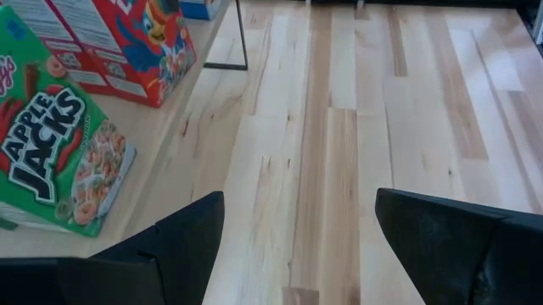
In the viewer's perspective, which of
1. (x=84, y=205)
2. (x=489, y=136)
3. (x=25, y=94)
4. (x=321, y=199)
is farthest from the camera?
(x=489, y=136)

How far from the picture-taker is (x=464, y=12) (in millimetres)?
555

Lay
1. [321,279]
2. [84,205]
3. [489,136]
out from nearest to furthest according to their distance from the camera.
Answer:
[84,205] < [321,279] < [489,136]

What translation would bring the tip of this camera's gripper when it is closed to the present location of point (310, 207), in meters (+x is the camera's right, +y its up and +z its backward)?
(0.037, -0.047, -0.241)

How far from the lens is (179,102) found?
9.93 inches

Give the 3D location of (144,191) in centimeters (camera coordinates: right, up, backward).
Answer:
(-9.9, -2.7, -20.8)

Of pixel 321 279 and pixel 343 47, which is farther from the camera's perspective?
pixel 343 47

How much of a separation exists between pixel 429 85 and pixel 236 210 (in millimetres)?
374

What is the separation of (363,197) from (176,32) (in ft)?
0.927

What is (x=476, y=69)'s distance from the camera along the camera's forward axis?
46.9 cm

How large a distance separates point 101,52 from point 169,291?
20.0 cm

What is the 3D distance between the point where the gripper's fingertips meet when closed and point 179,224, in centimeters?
5.0

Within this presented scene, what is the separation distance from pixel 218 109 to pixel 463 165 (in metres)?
0.367

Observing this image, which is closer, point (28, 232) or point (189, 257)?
point (189, 257)

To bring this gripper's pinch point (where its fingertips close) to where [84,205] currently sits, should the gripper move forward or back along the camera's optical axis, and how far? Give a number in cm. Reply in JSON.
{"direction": "forward", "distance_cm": 6.4}

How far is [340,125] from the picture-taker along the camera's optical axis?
0.416m

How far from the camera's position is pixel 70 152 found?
0.158 m

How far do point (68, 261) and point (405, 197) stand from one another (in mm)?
86

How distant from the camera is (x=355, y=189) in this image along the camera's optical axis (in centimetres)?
36.1

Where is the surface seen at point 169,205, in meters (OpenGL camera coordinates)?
(-0.137, -0.066, -0.359)

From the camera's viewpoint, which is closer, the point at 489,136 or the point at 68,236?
the point at 68,236

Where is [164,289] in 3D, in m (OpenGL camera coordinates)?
(-0.025, -0.030, -0.062)

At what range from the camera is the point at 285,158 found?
1.282ft

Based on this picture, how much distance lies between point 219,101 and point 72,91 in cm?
30.2

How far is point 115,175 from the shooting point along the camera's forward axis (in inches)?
7.82

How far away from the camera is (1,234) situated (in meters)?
0.191

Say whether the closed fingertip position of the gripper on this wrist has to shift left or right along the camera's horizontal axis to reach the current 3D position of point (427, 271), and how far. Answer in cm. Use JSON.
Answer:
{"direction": "right", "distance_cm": 3.4}
